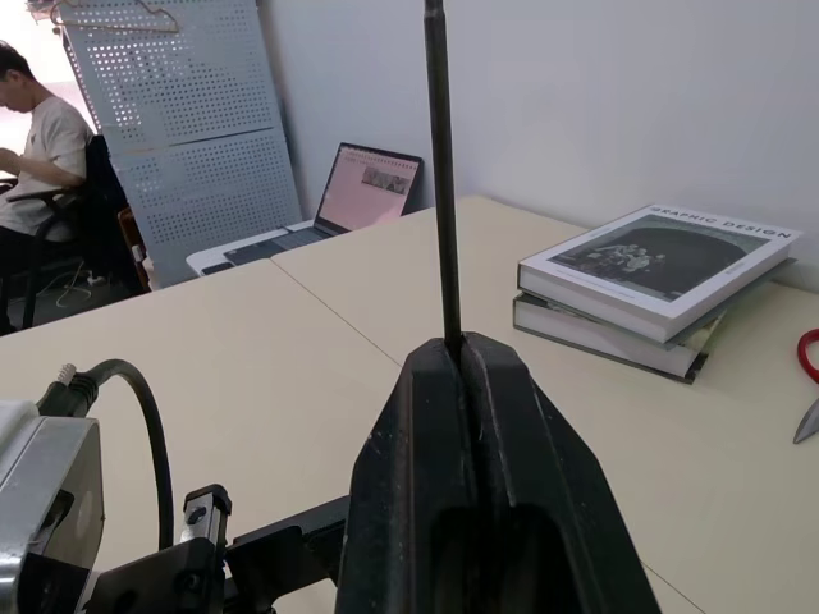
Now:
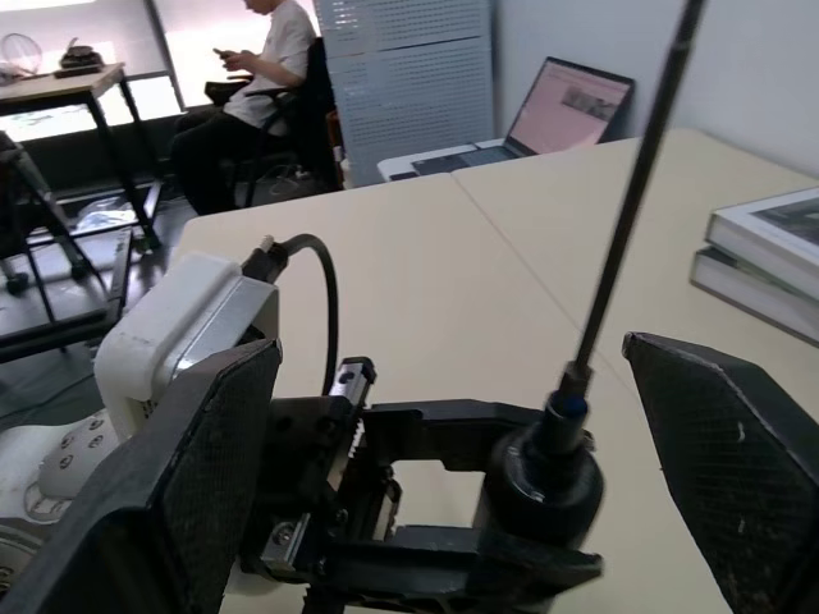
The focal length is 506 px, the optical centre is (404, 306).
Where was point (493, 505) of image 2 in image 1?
moved
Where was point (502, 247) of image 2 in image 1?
[336, 324]
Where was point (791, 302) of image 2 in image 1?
[597, 330]
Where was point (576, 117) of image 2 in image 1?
[377, 193]
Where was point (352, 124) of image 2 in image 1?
[150, 221]
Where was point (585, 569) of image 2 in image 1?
moved
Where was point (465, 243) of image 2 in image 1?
[297, 327]
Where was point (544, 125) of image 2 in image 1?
[349, 204]
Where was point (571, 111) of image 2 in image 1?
[372, 189]
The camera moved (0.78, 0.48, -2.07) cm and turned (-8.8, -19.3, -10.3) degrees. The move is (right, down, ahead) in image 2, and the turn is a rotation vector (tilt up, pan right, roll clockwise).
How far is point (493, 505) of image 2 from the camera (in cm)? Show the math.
Same point in image 1: it moved, so can't triangulate
Depth ≈ 13.9 cm
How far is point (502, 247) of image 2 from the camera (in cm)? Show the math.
Same point in image 1: (336, 324)
Lens distortion: small
Corrected for the turn = (336, 324) rotated by (8.8, 19.3, 10.3) degrees = (513, 248)
Shift in x = 513 - 502 = 11 px
Pixels from centre = 513 - 404 = 109 px
Depth = (focal length · move right - pixels from centre · move ahead) / shift = (506 · 0.78 - 109 · (-2.07)) / 11 = (394.68 - (-225.63)) / 11 = 620.31 / 11 = 56.4 cm
